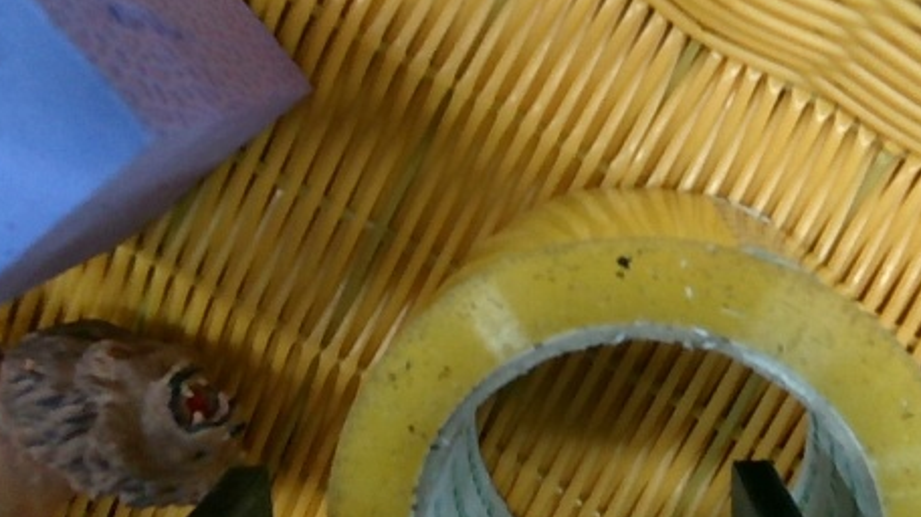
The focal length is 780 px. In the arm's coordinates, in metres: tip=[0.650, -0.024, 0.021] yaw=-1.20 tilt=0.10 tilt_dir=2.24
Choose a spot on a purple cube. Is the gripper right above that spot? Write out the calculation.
Purple cube: at (49, 65)
Where the gripper would land: (516, 434)
Offset right in the image ≈ -0.058 m
Offset up in the image ≈ 0.086 m
Image right, in the arm's axes = (cos(yaw), sin(yaw)) = (cos(-1.20), sin(-1.20)) = (0.362, -0.932)
Image up, in the arm's axes = (-sin(yaw), cos(yaw)) = (0.932, 0.362)
Move = offset right × image right + offset up × image up = -0.058 × (0.362, -0.932) + 0.086 × (0.932, 0.362) = (0.059, 0.085) m
New position = tip + move = (0.650, -0.024) + (0.059, 0.085) = (0.709, 0.061) m
Length of the move = √(0.059² + 0.085²) = 0.103 m
Lined up (within 0.02 m)? 0.103 ≥ 0.02, so no
